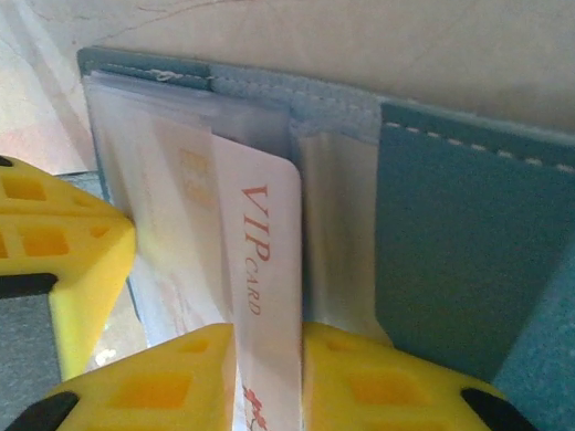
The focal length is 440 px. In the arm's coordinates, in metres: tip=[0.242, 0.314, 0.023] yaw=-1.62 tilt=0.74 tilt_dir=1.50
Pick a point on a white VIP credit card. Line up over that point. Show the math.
White VIP credit card: pixel (260, 235)
Spot straight below the gripper: (266, 345)
Gap right in the picture ≈ 0.001 m
Gap up in the picture ≈ 0.029 m
Picture right, in the arm's axes = (cos(yaw), sin(yaw)) = (cos(-1.62), sin(-1.62)) = (-0.049, -0.999)
Picture up, in the arm's axes = (-sin(yaw), cos(yaw)) = (0.999, -0.049)
Move = gap right × picture right + gap up × picture up = 0.001 × (-0.049, -0.999) + 0.029 × (0.999, -0.049) = (0.029, -0.002) m
New position = tip + move = (0.242, 0.314) + (0.029, -0.002) = (0.271, 0.312) m
Distance to move = √(0.029² + (-0.002)²) = 0.029 m
Lined up before the move (within 0.02 m)? 0.029 ≥ 0.02, so no
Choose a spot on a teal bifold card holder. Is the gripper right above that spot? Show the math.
Teal bifold card holder: pixel (463, 235)
Spot straight below the gripper: (266, 345)
Gap right in the picture ≈ 0.032 m
Gap up in the picture ≈ 0.038 m
Picture right, in the arm's axes = (cos(yaw), sin(yaw)) = (cos(-1.62), sin(-1.62)) = (-0.049, -0.999)
Picture up, in the arm's axes = (-sin(yaw), cos(yaw)) = (0.999, -0.049)
Move = gap right × picture right + gap up × picture up = 0.032 × (-0.049, -0.999) + 0.038 × (0.999, -0.049) = (0.036, -0.034) m
New position = tip + move = (0.242, 0.314) + (0.036, -0.034) = (0.278, 0.280) m
Distance to move = √(0.036² + (-0.034)²) = 0.050 m
Lined up (within 0.02 m)? 0.050 ≥ 0.02, so no
